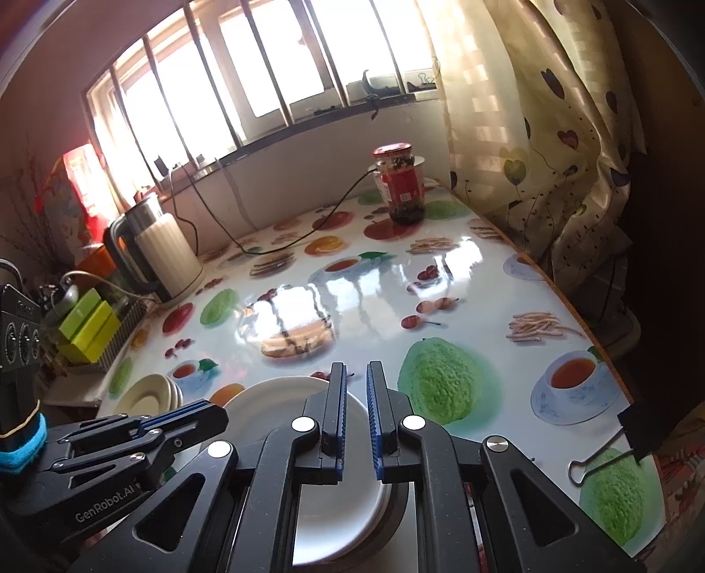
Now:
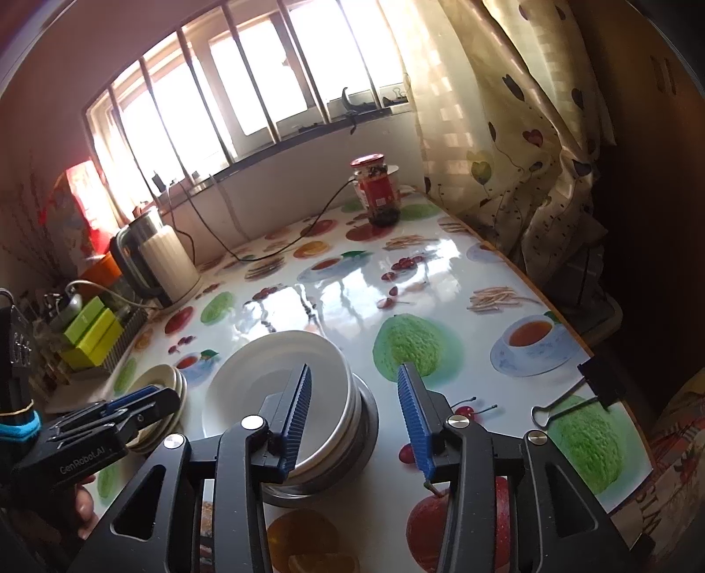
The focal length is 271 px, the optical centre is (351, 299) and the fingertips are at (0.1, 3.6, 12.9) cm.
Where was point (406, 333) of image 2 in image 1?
[437, 363]
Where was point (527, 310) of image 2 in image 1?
[570, 343]
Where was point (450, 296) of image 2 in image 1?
[486, 320]
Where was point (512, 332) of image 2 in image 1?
[554, 370]
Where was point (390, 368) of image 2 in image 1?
[418, 406]
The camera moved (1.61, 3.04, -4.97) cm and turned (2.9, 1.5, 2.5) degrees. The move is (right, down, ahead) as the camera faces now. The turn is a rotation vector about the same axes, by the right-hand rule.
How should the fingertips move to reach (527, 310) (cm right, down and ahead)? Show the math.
In image 1: (570, 343)
Lens distortion: too large to triangulate
Depth ≈ 24.3 cm
Right of the camera ≈ 18.5 cm
Down from the camera ≈ 1.1 cm
From the fingertips = (right, down, depth) − fingertips = (18.5, 1.1, 24.3) − (0.1, 3.6, 12.9) = (18.4, -2.5, 11.4) cm
Between the fingers? no
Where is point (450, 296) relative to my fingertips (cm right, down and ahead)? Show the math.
In image 1: (486, 320)
Lens distortion: small
With the camera's turn undone = (486, 320) rotated by (-2.9, -1.5, -2.5) degrees = (479, 328)
Shift in y = 328 − 296 = 32 px
Pixels from centre = 328 − 299 = 29 px
Depth = (focal length × move down − pixels from centre × move ahead) / shift = (271 × 3.04 − 29 × (-4.97)) / 32 = (823.84 − (-144.13)) / 32 = 967.97 / 32 = 30.2 cm
Right of the camera ≈ 11.5 cm
Down from the camera ≈ -0.3 cm
From the fingertips = (right, down, depth) − fingertips = (11.5, -0.3, 30.2) − (0.1, 3.6, 12.9) = (11.4, -3.9, 17.3) cm
Between the fingers? no
